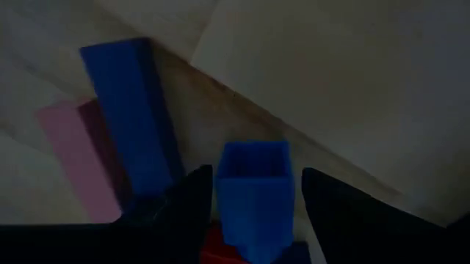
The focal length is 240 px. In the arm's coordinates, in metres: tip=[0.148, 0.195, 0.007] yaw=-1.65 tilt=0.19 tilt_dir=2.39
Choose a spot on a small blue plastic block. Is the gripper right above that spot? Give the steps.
Small blue plastic block: pixel (252, 186)
Spot straight below the gripper: (260, 173)
Offset right in the picture ≈ -0.003 m
Offset up in the picture ≈ 0.001 m
Picture right, in the arm's axes = (cos(yaw), sin(yaw)) = (cos(-1.65), sin(-1.65)) = (-0.079, -0.997)
Picture up, in the arm's axes = (-sin(yaw), cos(yaw)) = (0.997, -0.079)
Move = offset right · picture right + offset up · picture up = -0.003 · (-0.079, -0.997) + 0.001 · (0.997, -0.079) = (0.001, 0.003) m
Target = tip + move = (0.148, 0.195) + (0.001, 0.003) = (0.149, 0.198) m
Distance to move = √(0.001² + 0.003²) = 0.003 m
Lined up (within 0.02 m)? 0.003 < 0.02, so yes
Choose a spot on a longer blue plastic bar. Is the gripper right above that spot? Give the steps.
Longer blue plastic bar: pixel (132, 116)
Spot straight below the gripper: (260, 173)
Offset right in the picture ≈ -0.057 m
Offset up in the picture ≈ 0.025 m
Picture right, in the arm's axes = (cos(yaw), sin(yaw)) = (cos(-1.65), sin(-1.65)) = (-0.079, -0.997)
Picture up, in the arm's axes = (-sin(yaw), cos(yaw)) = (0.997, -0.079)
Move = offset right · picture right + offset up · picture up = -0.057 · (-0.079, -0.997) + 0.025 · (0.997, -0.079) = (0.029, 0.055) m
Target = tip + move = (0.148, 0.195) + (0.029, 0.055) = (0.177, 0.250) m
Distance to move = √(0.029² + 0.055²) = 0.062 m
Lined up (within 0.02 m)? 0.062 ≥ 0.02, so no
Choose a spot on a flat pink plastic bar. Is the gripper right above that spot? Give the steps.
Flat pink plastic bar: pixel (73, 158)
Spot straight below the gripper: (260, 173)
Offset right in the picture ≈ -0.094 m
Offset up in the picture ≈ 0.000 m
Picture right, in the arm's axes = (cos(yaw), sin(yaw)) = (cos(-1.65), sin(-1.65)) = (-0.079, -0.997)
Picture up, in the arm's axes = (-sin(yaw), cos(yaw)) = (0.997, -0.079)
Move = offset right · picture right + offset up · picture up = -0.094 · (-0.079, -0.997) + 0.000 · (0.997, -0.079) = (0.007, 0.094) m
Target = tip + move = (0.148, 0.195) + (0.007, 0.094) = (0.155, 0.289) m
Distance to move = √(0.007² + 0.094²) = 0.094 m
Lined up (within 0.02 m)? 0.094 ≥ 0.02, so no
